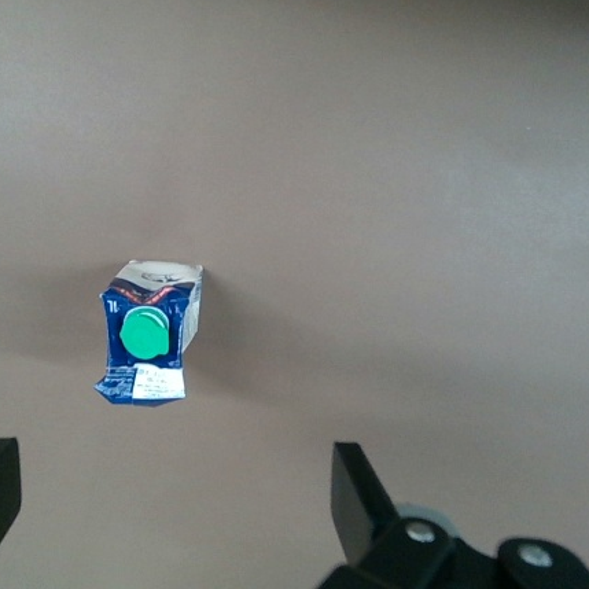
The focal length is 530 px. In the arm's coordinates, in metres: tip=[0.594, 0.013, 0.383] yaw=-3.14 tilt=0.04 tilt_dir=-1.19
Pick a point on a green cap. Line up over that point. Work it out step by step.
Green cap: at (144, 334)
Going straight down, the gripper lands at: (208, 291)
Error right in the picture ≈ -0.035 m
Error up in the picture ≈ 0.002 m
Picture right, in the arm's axes = (cos(yaw), sin(yaw)) = (cos(-3.14), sin(-3.14)) = (-1.000, -0.002)
Picture up, in the arm's axes = (-sin(yaw), cos(yaw)) = (0.002, -1.000)
Move = error right · picture right + error up · picture up = -0.035 · (-1.000, -0.002) + 0.002 · (0.002, -1.000) = (0.035, -0.002) m
New position = tip + move = (0.594, 0.013) + (0.035, -0.002) = (0.629, 0.011) m
Length of the move = √(0.035² + (-0.002)²) = 0.035 m
Lined up before the move (within 0.02 m)? 0.035 ≥ 0.02, so no
